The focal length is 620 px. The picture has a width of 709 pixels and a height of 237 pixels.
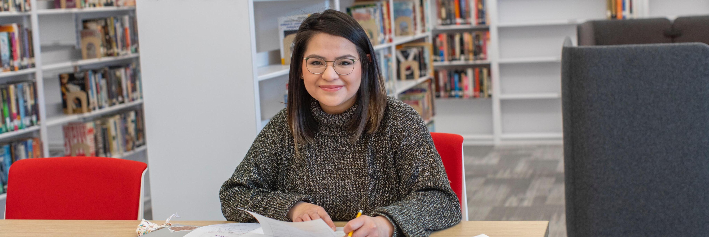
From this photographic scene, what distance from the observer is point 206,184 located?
229cm

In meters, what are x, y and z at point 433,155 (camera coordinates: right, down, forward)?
(0.17, 0.08, 1.35)

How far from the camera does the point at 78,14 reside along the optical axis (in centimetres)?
357

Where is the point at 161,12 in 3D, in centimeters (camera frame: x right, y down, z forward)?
(-68, -38, 220)

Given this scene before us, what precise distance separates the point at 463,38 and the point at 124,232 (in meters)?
4.15

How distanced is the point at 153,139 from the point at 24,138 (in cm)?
133

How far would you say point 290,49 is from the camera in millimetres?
2123

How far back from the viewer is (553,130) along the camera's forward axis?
5301mm

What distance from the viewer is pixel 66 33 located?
3.52m

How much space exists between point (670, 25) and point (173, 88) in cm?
262

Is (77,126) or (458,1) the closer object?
(77,126)

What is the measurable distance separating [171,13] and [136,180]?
0.82 metres

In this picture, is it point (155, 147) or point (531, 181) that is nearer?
point (155, 147)

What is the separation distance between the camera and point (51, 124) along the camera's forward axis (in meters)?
3.28

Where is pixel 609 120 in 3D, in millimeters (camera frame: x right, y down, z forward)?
(624, 6, 1521)

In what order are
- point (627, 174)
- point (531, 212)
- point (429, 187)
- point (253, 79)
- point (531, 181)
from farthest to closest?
point (531, 181) > point (531, 212) > point (253, 79) > point (627, 174) > point (429, 187)

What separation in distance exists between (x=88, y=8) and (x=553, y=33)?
3.50m

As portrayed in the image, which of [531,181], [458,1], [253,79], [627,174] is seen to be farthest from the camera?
[458,1]

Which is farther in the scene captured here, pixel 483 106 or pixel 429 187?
pixel 483 106

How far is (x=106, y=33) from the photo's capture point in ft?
11.9

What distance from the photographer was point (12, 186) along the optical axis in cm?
164

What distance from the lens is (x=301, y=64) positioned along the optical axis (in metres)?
1.46

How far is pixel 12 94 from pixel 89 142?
0.57m
